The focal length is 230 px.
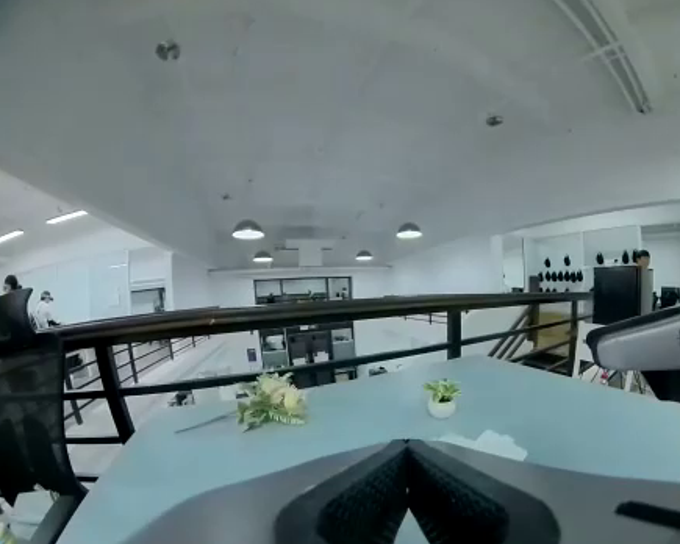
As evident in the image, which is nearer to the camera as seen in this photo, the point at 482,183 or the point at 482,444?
the point at 482,444

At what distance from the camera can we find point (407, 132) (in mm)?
3382

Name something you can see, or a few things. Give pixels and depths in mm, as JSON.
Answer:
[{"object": "pack", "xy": [485, 444], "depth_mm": 238}]

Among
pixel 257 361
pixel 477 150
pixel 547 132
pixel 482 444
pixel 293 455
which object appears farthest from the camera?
pixel 257 361

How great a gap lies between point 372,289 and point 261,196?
13.278ft

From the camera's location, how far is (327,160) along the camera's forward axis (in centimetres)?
414.4

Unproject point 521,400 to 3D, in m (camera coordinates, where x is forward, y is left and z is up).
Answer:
(0.399, -0.427, -0.303)

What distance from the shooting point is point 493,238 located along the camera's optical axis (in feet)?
13.209

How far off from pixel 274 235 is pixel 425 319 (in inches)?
176.04

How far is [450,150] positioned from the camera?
362.9cm

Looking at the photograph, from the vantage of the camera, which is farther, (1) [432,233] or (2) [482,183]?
(1) [432,233]

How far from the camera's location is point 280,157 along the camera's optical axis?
3.981m

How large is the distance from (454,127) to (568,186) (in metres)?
1.896

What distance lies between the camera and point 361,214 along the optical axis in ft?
20.172

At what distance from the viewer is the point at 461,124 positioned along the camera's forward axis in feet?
9.878

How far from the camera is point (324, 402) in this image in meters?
0.566

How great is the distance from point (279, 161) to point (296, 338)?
5.244 metres

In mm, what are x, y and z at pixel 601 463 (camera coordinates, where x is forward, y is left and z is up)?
(136, -378, -277)
